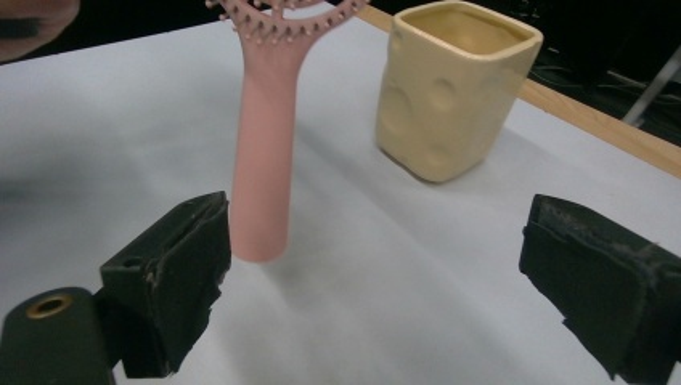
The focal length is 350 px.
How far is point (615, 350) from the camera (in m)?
0.066
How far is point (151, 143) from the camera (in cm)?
30.1
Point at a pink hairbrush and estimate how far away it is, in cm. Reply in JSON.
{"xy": [269, 140], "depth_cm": 15.9}
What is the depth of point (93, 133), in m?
0.305
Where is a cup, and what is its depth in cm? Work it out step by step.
Location: (447, 31)
Edge pixels: (387, 60), (506, 116)
Size in pixels = sqrt((506 - 387)^2 + (116 - 60)^2) = 132 px
Physical size: about 10.0 cm
Depth = focal length * physical size / size in pixels = 350 * 10.0 / 132 = 26.5 cm
